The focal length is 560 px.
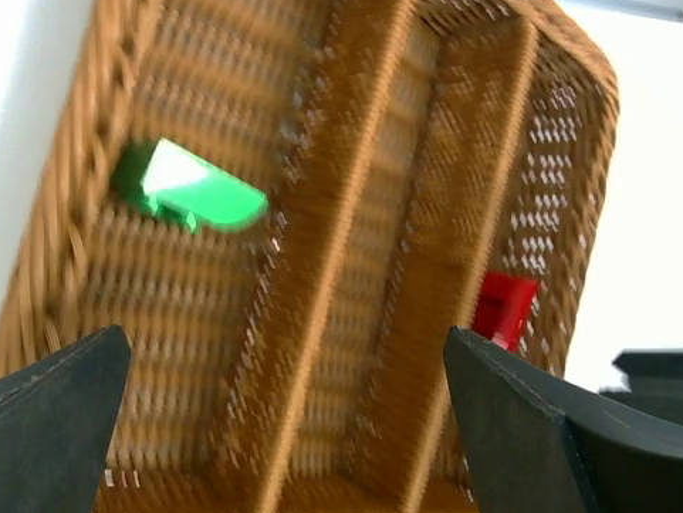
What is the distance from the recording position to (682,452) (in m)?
0.07

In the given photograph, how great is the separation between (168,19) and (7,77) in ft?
0.20

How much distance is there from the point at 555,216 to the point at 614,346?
0.21 meters

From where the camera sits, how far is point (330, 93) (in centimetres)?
24.1

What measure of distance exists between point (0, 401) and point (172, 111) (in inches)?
5.95

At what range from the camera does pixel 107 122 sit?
165 mm

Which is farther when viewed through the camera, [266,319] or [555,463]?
[266,319]

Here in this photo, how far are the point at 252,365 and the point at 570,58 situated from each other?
245 millimetres

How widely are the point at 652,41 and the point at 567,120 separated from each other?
21.0 cm

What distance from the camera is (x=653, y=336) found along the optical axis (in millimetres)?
545

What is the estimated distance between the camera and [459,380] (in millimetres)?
138

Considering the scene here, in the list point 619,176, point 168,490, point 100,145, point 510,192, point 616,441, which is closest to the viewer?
point 616,441

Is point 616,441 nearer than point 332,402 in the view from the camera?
Yes

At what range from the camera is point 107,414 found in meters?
0.13

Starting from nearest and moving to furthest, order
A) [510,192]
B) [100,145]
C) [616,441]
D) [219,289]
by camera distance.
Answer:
[616,441]
[100,145]
[219,289]
[510,192]

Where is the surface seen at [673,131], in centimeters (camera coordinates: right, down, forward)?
(30.7, -11.5, 53.3)

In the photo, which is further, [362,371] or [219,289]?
[362,371]

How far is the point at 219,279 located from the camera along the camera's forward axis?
0.779 ft

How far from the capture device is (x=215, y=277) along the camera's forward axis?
23.6 cm

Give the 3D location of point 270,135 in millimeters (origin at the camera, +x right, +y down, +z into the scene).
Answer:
(-32, -53, 245)

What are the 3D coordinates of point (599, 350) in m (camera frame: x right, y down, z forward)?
(0.219, 0.080, 0.482)

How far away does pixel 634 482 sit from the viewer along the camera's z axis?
66 mm

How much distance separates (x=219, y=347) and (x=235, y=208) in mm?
66
